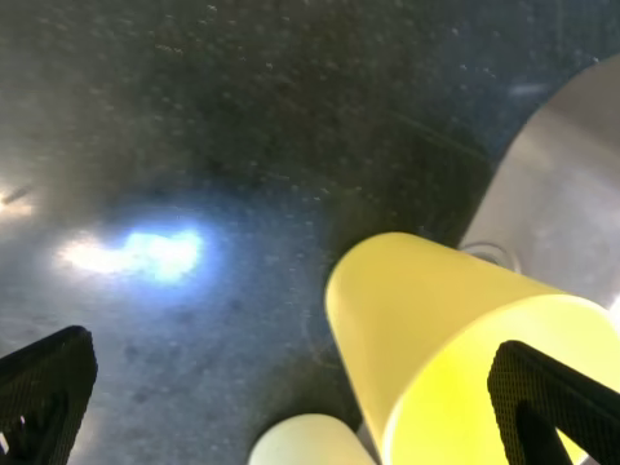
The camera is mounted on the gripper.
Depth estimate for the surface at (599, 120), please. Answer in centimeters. 20.9 centimeters.
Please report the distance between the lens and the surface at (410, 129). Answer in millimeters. 179 millimeters.
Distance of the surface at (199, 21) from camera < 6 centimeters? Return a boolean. False
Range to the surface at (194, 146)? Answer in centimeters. 15.3 centimeters.
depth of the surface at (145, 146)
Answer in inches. 5.8 inches.
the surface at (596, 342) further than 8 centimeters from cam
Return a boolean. True
